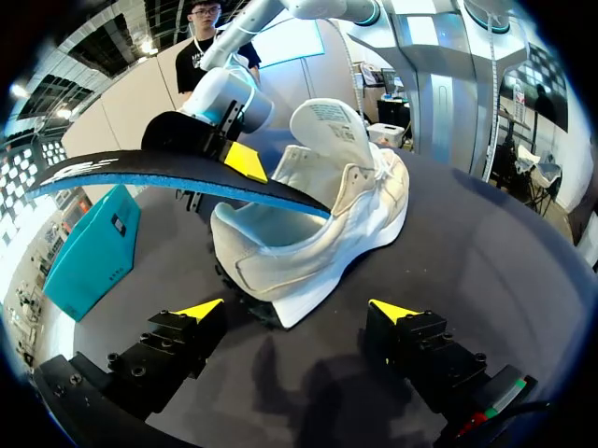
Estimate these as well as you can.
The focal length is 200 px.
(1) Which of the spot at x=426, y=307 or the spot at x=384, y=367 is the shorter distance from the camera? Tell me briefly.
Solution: That would be the spot at x=384, y=367.
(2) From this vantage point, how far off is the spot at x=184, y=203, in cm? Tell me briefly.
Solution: Estimated at 45.4 cm.
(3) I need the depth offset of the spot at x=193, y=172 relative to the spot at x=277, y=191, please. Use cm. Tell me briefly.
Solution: Around -3.5 cm, I think.
